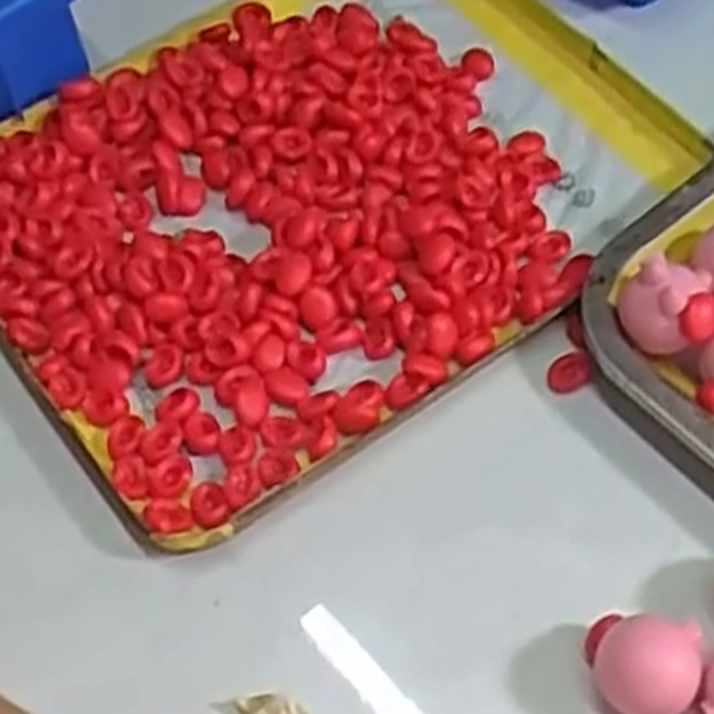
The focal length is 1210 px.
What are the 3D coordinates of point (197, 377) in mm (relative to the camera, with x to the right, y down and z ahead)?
(-55, 7, 419)

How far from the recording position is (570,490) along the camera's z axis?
39.1 cm

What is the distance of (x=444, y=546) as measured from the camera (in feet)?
1.24

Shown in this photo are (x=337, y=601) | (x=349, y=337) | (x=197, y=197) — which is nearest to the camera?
(x=337, y=601)

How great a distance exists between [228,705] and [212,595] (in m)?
0.04

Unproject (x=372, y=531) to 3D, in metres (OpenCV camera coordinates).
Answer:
(0.005, 0.055, 0.376)

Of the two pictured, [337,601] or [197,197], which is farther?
[197,197]

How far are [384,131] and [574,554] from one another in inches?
7.13

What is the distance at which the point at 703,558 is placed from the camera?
1.228 feet

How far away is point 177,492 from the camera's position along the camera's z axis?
0.39 meters

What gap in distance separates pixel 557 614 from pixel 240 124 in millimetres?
227

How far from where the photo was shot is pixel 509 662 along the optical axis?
35.8 centimetres

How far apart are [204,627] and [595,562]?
124 millimetres

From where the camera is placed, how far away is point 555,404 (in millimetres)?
408

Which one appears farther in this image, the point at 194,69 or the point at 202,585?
the point at 194,69

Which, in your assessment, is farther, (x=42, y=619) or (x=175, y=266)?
(x=175, y=266)

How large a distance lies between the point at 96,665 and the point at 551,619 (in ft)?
0.46

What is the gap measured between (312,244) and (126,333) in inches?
2.84

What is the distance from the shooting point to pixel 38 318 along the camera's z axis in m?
0.43

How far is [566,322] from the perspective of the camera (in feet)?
1.37

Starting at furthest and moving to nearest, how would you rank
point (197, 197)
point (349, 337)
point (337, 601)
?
point (197, 197) → point (349, 337) → point (337, 601)

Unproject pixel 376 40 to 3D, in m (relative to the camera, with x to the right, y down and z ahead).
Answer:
(0.008, -0.129, 0.494)

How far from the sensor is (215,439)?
0.40 m
